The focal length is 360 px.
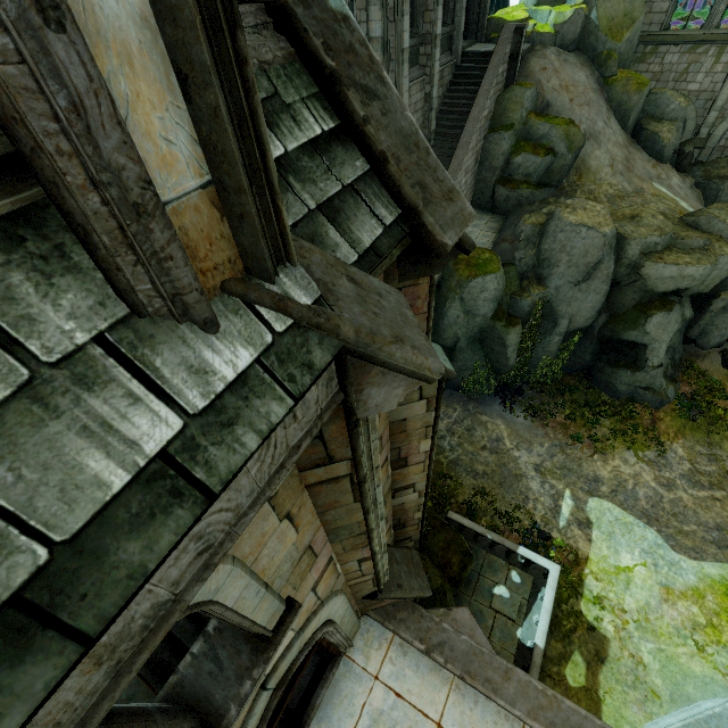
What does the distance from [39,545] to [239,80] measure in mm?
1603

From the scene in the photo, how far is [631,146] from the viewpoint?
19391 millimetres

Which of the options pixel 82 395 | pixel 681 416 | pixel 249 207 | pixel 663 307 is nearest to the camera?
pixel 82 395

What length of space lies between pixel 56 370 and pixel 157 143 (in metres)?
0.78

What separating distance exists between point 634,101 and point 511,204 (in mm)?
8303

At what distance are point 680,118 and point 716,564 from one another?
73.4 ft

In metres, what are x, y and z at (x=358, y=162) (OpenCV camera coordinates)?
(-0.05, -1.87, 3.38)

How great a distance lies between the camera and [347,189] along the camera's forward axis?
3.23 m

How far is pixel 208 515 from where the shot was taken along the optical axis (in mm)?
1596

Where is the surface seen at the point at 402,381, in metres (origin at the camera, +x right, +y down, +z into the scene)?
(0.25, 0.12, 2.39)

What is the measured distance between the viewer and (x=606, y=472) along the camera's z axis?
621 inches

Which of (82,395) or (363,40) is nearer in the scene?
(82,395)

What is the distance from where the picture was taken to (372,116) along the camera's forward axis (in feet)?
10.8

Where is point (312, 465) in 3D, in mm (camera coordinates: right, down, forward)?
(-414, 815, 2914)

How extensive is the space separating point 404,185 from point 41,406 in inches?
126

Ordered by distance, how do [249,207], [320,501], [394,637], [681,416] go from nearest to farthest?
[249,207] < [320,501] < [394,637] < [681,416]

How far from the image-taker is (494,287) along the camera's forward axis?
15297 millimetres

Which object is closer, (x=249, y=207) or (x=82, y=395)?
(x=82, y=395)

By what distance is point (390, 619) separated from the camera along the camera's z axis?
7.54 meters

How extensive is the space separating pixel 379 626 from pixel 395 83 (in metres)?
17.1

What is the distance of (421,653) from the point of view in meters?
7.31

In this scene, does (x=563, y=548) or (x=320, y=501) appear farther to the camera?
(x=563, y=548)

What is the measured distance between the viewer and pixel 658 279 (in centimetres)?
1461
